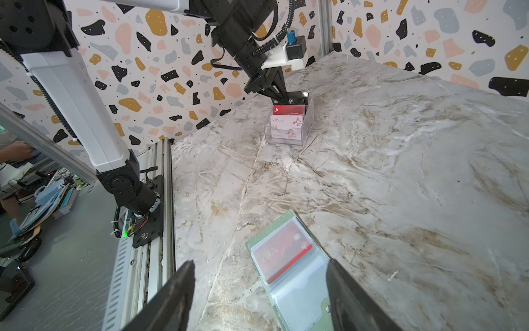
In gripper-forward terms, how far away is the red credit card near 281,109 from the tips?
416 millimeters.
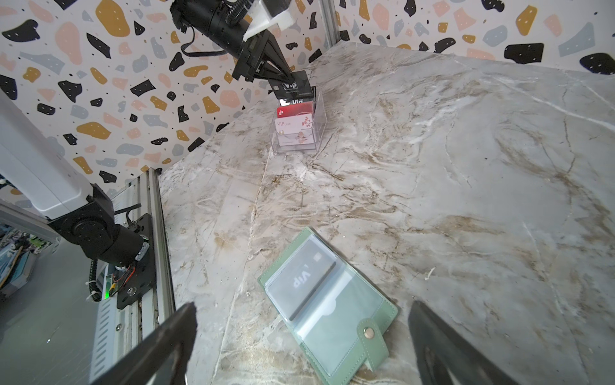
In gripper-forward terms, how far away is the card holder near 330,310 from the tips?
104 millimeters.
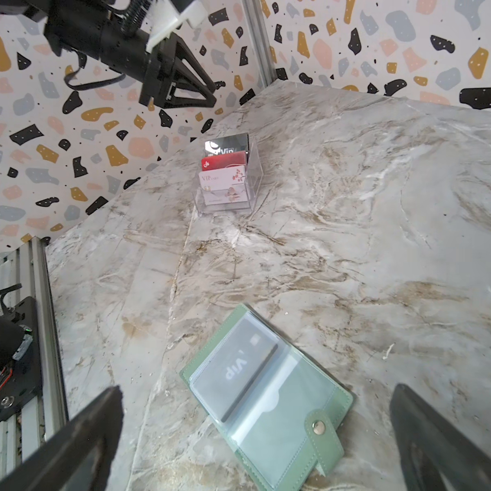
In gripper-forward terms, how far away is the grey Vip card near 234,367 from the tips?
141 millimeters.
